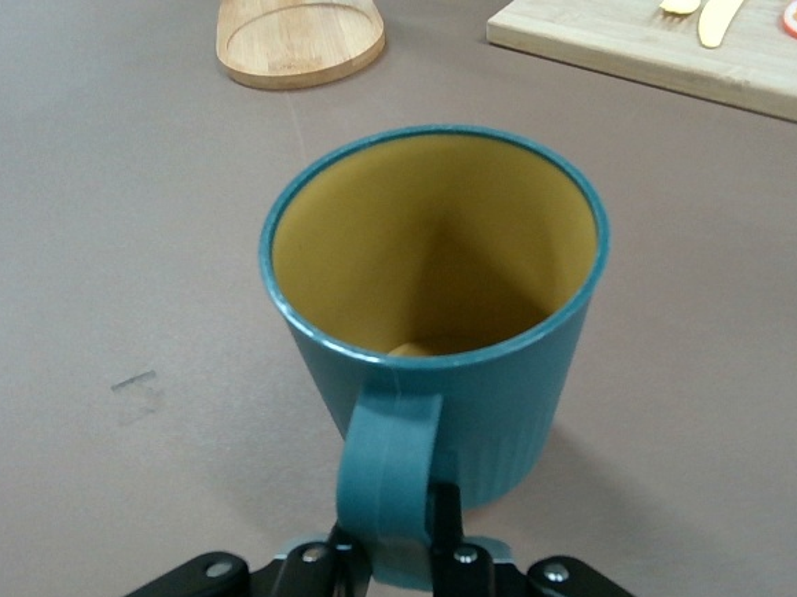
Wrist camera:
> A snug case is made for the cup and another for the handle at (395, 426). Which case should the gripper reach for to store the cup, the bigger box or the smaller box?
the bigger box
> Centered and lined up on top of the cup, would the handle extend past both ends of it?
no
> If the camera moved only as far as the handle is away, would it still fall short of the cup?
yes
